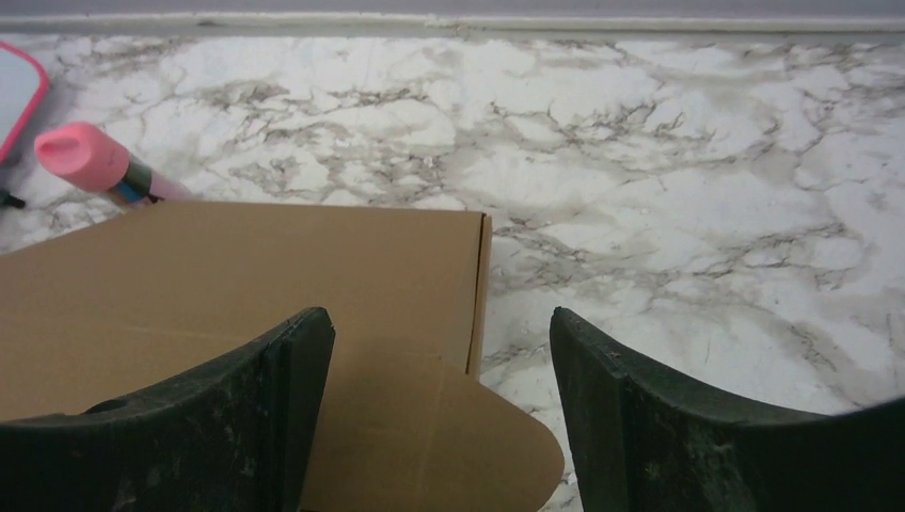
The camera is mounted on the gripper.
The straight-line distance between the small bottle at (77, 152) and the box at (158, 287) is 0.15 m.
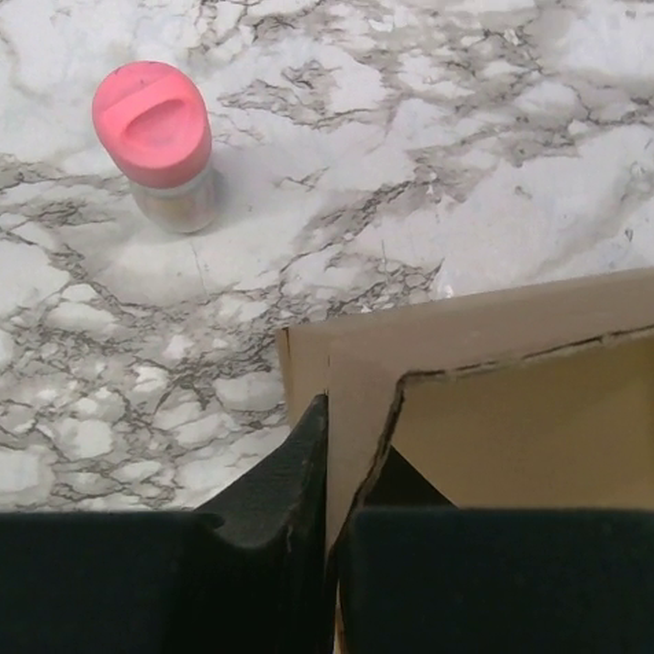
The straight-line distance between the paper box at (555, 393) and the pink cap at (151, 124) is 0.27 m.
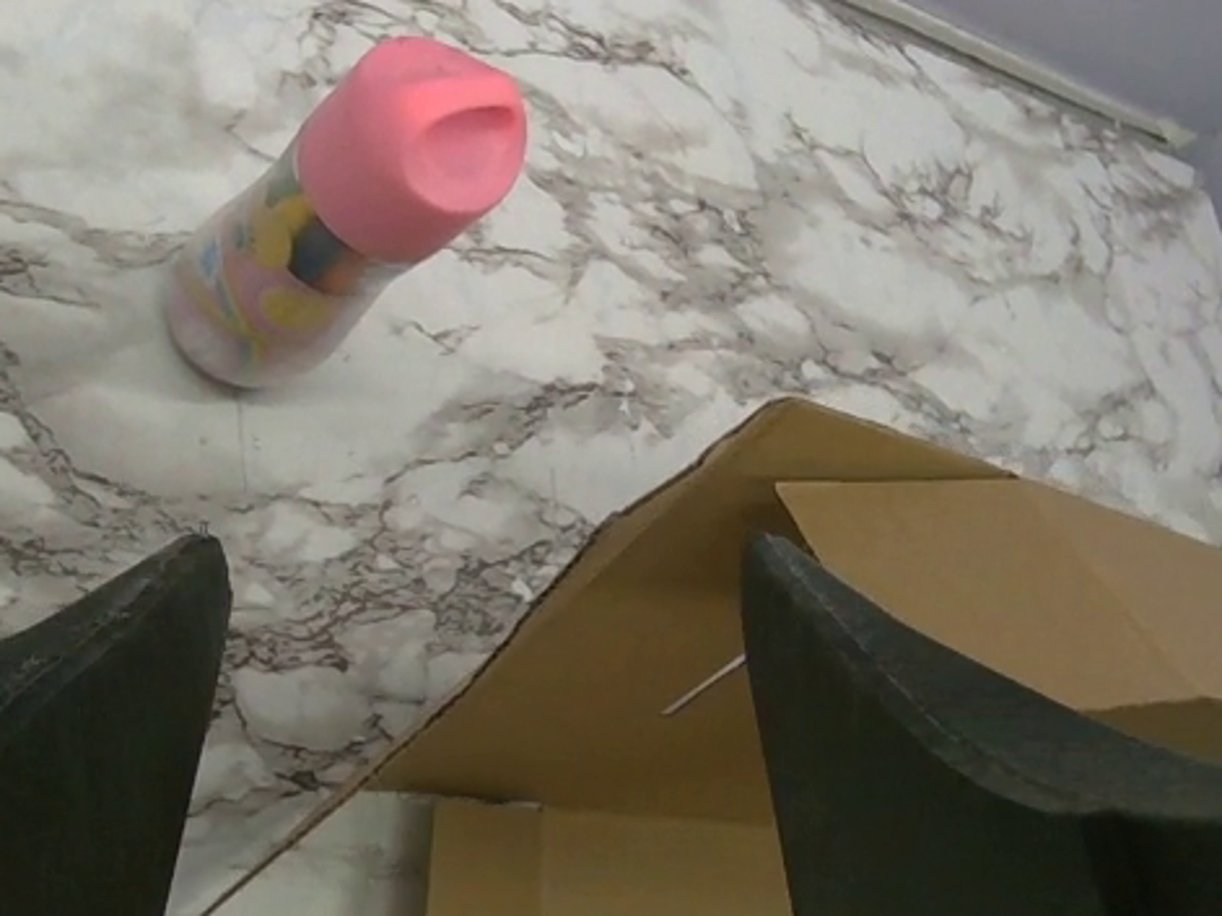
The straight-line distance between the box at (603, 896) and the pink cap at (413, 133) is 0.24 m.
